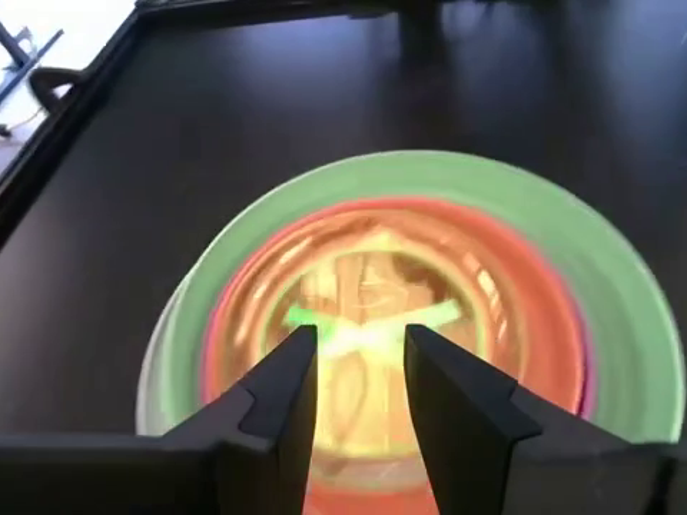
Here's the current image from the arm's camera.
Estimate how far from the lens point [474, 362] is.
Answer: 0.085 m
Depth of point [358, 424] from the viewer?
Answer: 0.219 m
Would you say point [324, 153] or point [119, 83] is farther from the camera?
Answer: point [119, 83]
